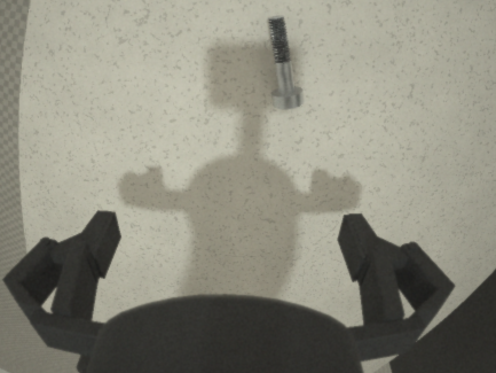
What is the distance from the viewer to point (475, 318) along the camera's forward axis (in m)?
0.442

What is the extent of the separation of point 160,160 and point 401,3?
0.191m

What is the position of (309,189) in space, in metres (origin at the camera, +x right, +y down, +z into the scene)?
(0.045, 0.003, 0.233)

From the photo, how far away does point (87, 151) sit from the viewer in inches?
8.37

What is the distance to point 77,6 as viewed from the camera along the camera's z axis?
0.506 feet

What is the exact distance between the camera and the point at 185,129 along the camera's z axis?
205 mm

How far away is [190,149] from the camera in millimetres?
213

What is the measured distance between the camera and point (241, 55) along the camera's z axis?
0.177 metres

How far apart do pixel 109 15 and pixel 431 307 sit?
21.3 cm

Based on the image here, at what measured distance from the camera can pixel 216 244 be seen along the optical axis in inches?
10.41

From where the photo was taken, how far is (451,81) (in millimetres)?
185

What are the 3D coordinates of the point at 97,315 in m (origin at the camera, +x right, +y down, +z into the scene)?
(-0.178, 0.160, 0.340)

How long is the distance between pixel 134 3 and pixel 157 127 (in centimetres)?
8.2
